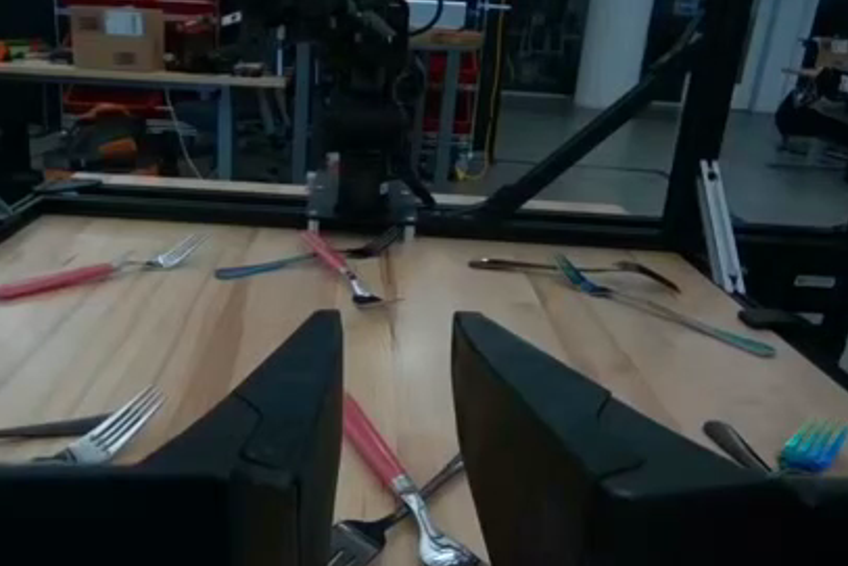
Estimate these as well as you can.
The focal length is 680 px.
**Would shifting the gripper slightly rightward, as seen by the camera, bring it nearer to the blue fork @ x=813, y=445?**
yes

**For an arm entering from the right edge of the camera's view, which of the red-handled fork @ x=452, y=562 or the blue fork @ x=813, y=445 is first in line?**
the blue fork

